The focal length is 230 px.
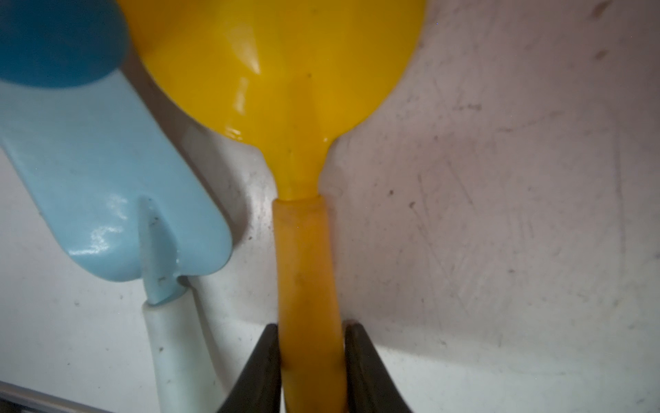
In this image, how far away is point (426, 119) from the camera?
0.068 metres

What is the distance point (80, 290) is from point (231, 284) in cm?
8.0

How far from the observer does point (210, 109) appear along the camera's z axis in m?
0.063

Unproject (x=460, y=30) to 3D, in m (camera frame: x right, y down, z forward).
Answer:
(0.037, -0.043, 0.060)

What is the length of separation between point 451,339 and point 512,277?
1.35 inches

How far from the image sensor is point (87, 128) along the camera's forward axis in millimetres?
68

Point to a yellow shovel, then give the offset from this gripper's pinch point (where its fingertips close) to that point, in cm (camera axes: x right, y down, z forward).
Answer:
(279, 65), offset (-1.1, -8.4, -3.6)

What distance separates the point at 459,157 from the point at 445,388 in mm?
100

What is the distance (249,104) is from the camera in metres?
0.063

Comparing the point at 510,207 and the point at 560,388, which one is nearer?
the point at 510,207

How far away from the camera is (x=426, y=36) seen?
0.062 meters

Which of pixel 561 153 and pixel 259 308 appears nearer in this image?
pixel 561 153

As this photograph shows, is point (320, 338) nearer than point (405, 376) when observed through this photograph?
Yes

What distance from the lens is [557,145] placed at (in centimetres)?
6.7

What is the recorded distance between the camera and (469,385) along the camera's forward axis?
10.4 centimetres

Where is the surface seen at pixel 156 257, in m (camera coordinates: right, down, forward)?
(-0.062, 0.019, 0.089)

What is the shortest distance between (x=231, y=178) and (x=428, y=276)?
0.266 feet

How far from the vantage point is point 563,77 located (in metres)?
0.061
